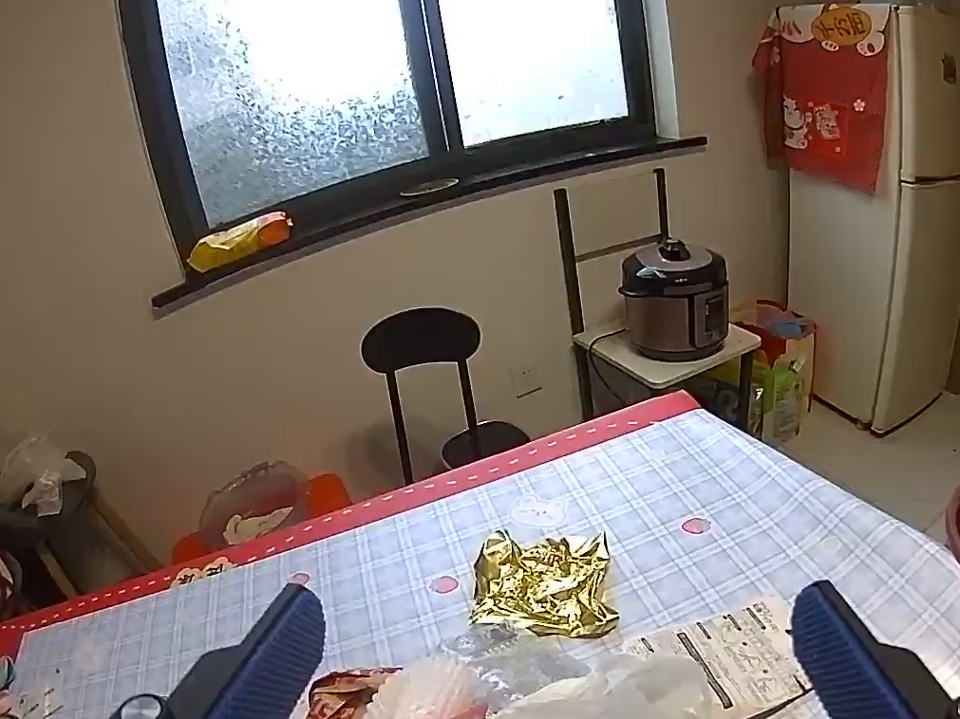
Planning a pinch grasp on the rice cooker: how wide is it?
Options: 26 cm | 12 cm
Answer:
26 cm
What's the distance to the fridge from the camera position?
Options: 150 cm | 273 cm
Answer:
150 cm
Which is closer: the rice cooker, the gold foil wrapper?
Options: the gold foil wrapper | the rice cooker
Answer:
the gold foil wrapper
